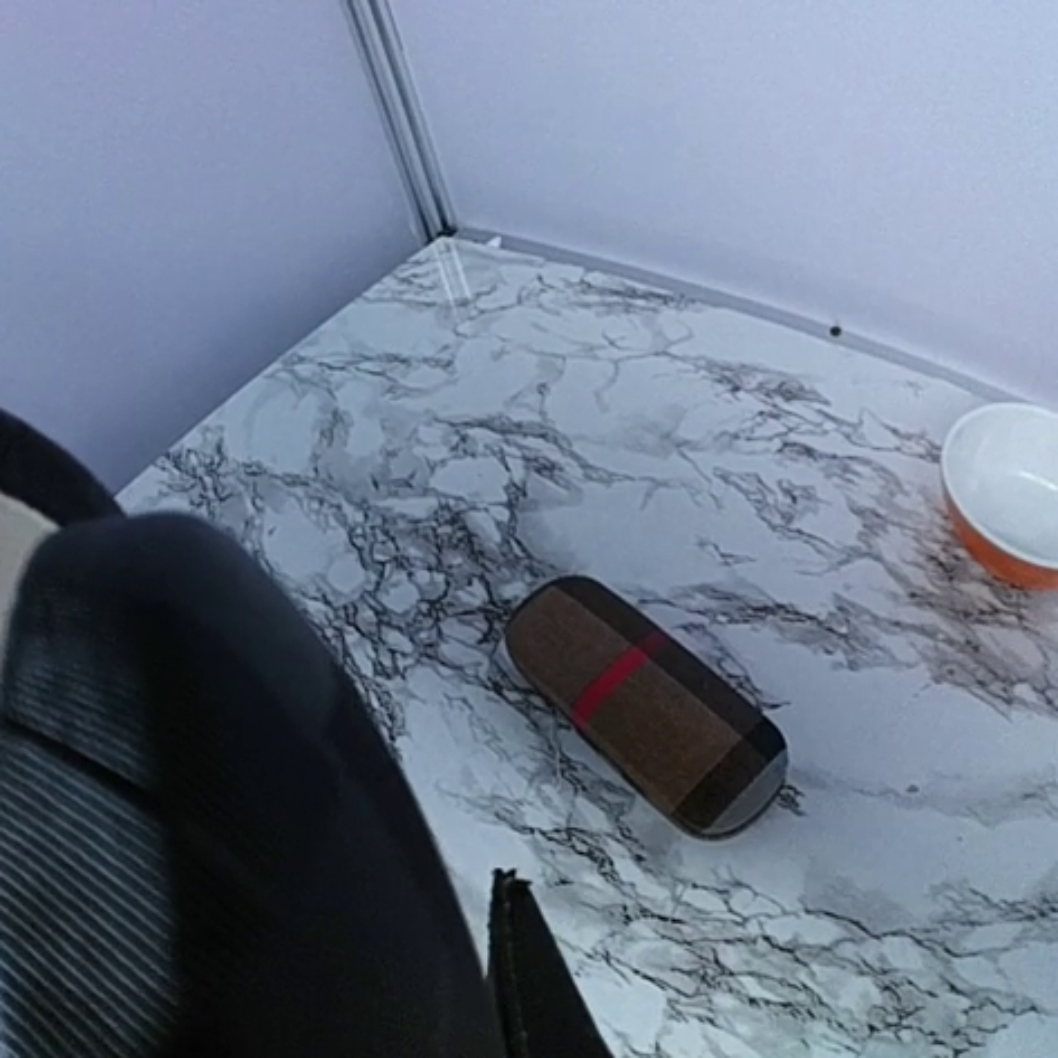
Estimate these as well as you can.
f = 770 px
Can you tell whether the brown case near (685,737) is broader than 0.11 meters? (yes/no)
no
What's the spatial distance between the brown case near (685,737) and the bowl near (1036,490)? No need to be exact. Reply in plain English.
Measured in 3D, the distance from the brown case near (685,737) to the bowl near (1036,490) is 0.26 meters.
